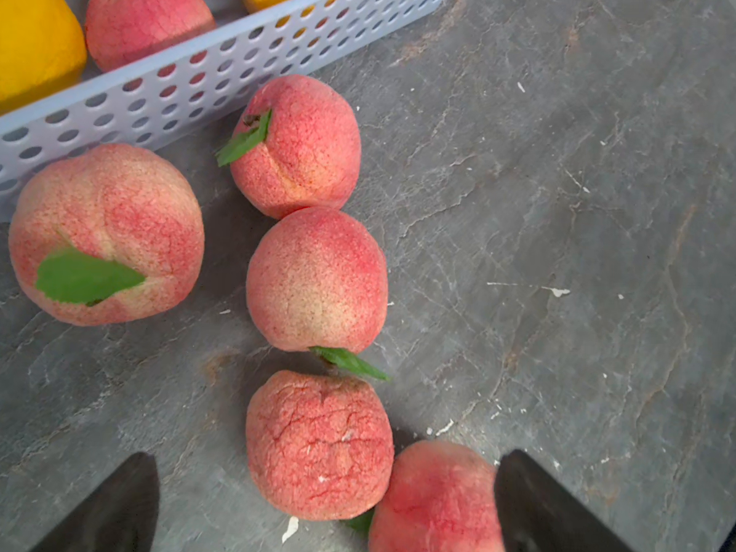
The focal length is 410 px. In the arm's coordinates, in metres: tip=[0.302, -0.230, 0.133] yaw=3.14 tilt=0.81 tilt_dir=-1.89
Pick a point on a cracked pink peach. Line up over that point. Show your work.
Cracked pink peach: at (319, 443)
Going straight down, the gripper lands at: (262, 424)
Gap right in the picture ≈ 0.023 m
Gap up in the picture ≈ -0.007 m
Picture right, in the arm's axes = (cos(yaw), sin(yaw)) = (cos(3.14), sin(3.14)) = (-1.000, 0.002)
Picture up, in the arm's axes = (-sin(yaw), cos(yaw)) = (-0.002, -1.000)
Move = gap right × picture right + gap up × picture up = 0.023 × (-1.000, 0.002) + (-0.007) × (-0.002, -1.000) = (-0.023, 0.007) m
Goal = tip + move = (0.302, -0.230) + (-0.023, 0.007) = (0.279, -0.223) m
Length of the move = √((-0.023)² + 0.007²) = 0.024 m
Lined up already (within 0.02 m)? 0.024 ≥ 0.02, so no
